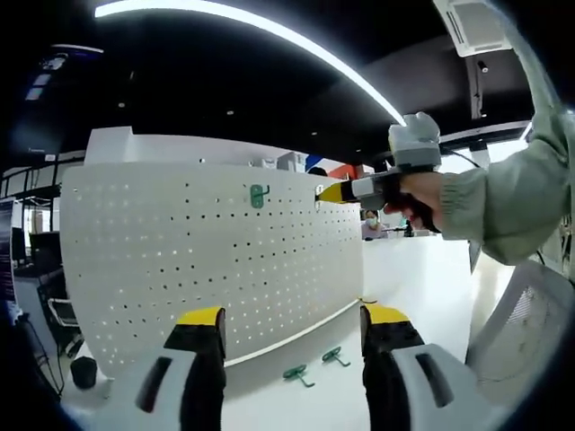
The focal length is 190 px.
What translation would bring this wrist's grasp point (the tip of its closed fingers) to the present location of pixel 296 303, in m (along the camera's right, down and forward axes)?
(0.015, 0.130, 0.256)

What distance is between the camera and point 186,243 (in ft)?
0.846

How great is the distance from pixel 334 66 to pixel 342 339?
7.187ft

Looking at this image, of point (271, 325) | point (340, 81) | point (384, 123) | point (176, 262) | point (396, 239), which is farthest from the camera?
point (384, 123)

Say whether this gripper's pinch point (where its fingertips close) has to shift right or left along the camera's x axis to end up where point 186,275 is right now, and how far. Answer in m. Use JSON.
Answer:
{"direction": "left", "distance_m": 0.158}

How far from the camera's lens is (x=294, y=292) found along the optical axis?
0.379 metres

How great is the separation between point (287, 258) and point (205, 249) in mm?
166

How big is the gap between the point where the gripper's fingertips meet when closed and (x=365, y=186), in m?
0.159

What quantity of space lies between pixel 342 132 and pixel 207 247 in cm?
379.4

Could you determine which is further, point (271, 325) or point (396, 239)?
point (396, 239)

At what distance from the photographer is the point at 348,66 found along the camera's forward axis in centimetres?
145.6

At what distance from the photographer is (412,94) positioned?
2206mm

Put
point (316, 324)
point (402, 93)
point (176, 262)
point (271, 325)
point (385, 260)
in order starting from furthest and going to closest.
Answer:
point (402, 93) → point (385, 260) → point (316, 324) → point (271, 325) → point (176, 262)

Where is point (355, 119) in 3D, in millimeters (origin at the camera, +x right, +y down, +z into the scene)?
(1194, -1858, 3042)

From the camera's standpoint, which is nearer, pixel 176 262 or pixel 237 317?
pixel 176 262

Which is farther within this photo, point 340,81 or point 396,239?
point 340,81

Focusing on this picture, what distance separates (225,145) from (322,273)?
2982 millimetres

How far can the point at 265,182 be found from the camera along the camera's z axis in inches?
13.96

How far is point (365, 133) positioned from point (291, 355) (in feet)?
13.629

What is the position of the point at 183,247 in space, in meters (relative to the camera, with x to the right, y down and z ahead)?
(-0.163, 0.042, 0.255)

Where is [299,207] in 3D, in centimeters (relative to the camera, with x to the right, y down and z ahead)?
(1.8, -2.6, 40.4)

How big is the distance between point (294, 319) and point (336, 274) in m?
0.164

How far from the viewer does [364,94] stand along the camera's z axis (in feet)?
7.694

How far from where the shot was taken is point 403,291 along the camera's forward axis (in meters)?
0.517

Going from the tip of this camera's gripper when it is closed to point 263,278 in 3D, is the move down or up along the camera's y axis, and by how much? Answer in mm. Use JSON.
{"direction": "down", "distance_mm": 58}

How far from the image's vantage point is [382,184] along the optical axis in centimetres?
20.6

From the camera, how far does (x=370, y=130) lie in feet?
11.249
